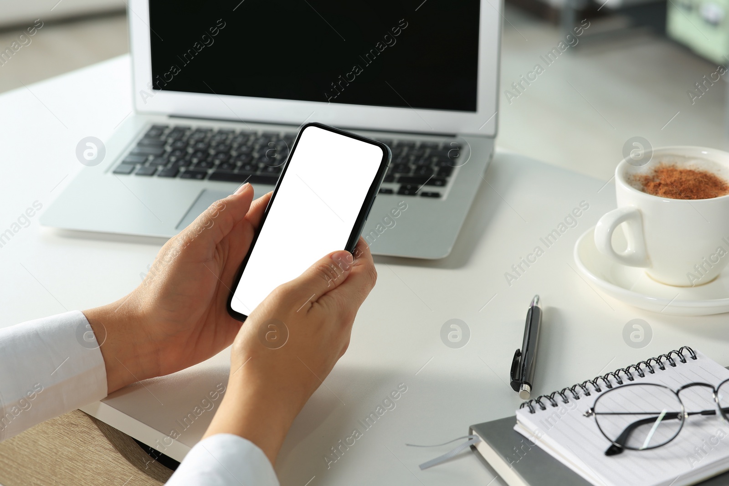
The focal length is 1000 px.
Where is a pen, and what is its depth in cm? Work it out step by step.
Pixel: (527, 353)
Edges: (520, 398), (537, 295)
Size in pixels = √((537 − 520)² + (398 − 295)²) = 104 px
Real size ≈ 6.6 cm
Distance = focal length × real size ÷ size in pixels = 1000 × 6.6 ÷ 104 = 63.5 cm
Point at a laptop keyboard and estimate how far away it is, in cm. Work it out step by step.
Pixel: (270, 160)
Edges: (127, 154), (451, 168)
Size in pixels = √((451 − 127)² + (168 − 154)²) = 324 px
Real size ≈ 28.3 cm
Distance = focal length × real size ÷ size in pixels = 1000 × 28.3 ÷ 324 = 87.3 cm
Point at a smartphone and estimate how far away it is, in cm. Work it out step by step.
Pixel: (310, 211)
Edges: (233, 317), (364, 138)
Size in pixels = √((364 − 233)² + (317 − 138)²) = 222 px
Real size ≈ 14.9 cm
Distance = focal length × real size ÷ size in pixels = 1000 × 14.9 ÷ 222 = 67.1 cm
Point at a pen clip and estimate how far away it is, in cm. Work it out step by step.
Pixel: (516, 370)
Edges: (515, 391), (517, 349)
Size in pixels = √((517 − 515)² + (391 − 349)²) = 42 px
Real size ≈ 2.6 cm
Distance = focal length × real size ÷ size in pixels = 1000 × 2.6 ÷ 42 = 61.9 cm
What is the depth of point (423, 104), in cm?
88.4
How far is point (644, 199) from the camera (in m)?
0.67
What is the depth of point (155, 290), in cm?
67.4
